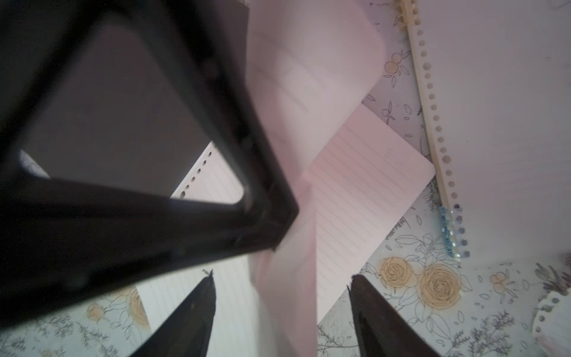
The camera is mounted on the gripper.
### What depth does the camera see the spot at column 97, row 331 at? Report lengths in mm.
about 213 mm

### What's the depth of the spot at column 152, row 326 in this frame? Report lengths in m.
about 0.209 m

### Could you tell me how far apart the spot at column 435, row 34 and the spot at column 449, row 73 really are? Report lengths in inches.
about 1.5 in

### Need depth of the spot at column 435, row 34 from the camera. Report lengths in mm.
about 195 mm

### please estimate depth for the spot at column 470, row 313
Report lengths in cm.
about 18.7 cm

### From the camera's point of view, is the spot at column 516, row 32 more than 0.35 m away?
no

